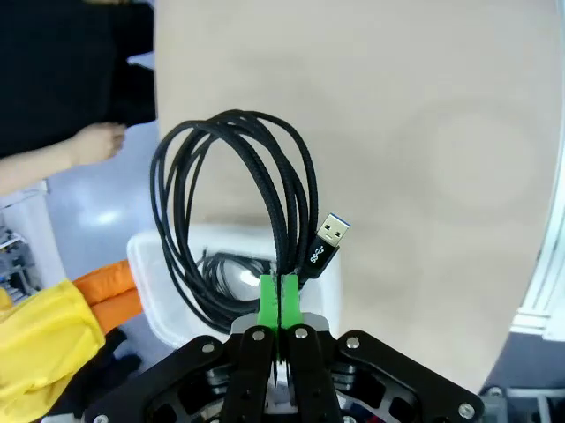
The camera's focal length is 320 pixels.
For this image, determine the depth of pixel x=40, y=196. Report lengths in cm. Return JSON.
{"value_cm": 266.0}

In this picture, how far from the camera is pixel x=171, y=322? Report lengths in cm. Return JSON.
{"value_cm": 53.8}

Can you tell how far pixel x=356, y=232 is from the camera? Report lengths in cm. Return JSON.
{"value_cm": 42.9}

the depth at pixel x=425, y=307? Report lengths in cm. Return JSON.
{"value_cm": 42.1}

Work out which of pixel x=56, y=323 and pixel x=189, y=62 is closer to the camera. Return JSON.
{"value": "pixel x=189, y=62"}

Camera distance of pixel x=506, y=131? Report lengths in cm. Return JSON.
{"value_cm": 30.3}

